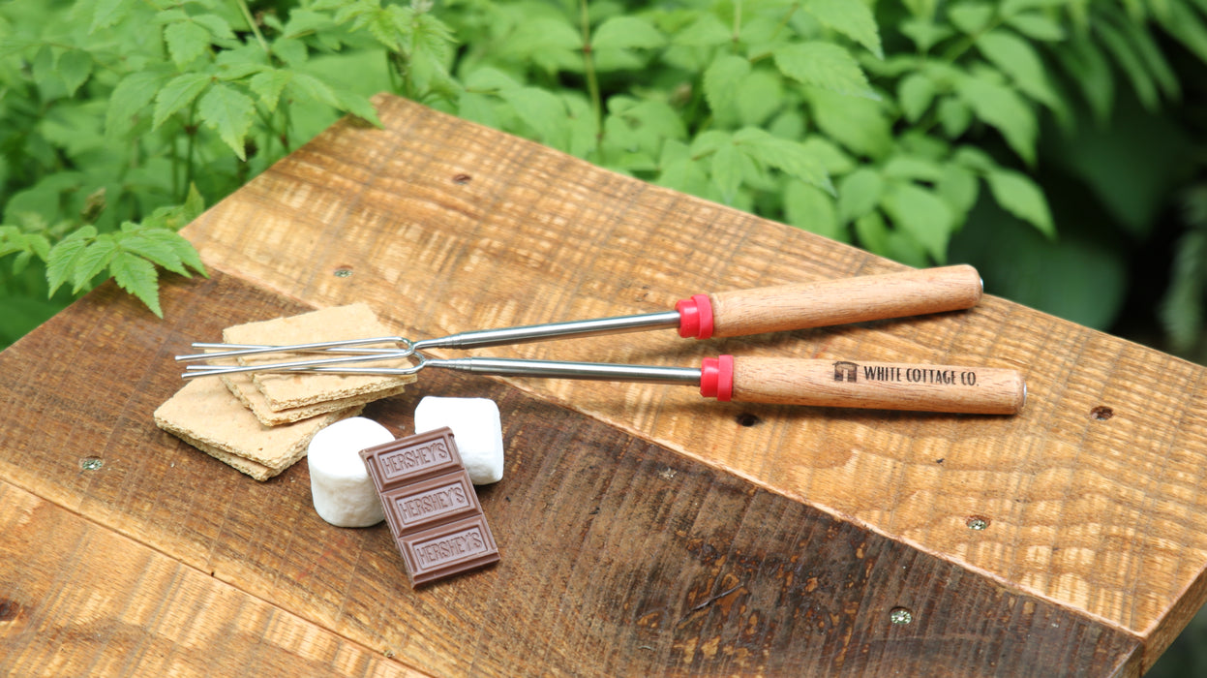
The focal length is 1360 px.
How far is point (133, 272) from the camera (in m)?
0.532
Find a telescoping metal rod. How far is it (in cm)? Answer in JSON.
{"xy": [552, 330], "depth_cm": 52.1}
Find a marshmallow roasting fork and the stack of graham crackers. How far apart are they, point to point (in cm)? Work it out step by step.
Marshmallow roasting fork: pixel (719, 369), depth ~ 51.0 cm
Stack of graham crackers: pixel (278, 400), depth ~ 49.4 cm
Gap in the image plane ~ 16.2 cm
Depth gap = 51.0 - 49.4 = 1.6 cm
Distance = sqrt(gap in the image plane**2 + depth gap**2) = sqrt(16.2**2 + 1.6**2) = 16.3 cm
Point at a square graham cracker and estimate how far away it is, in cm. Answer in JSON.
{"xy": [237, 428], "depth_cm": 49.6}
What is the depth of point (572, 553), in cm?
47.5
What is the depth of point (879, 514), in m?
0.485
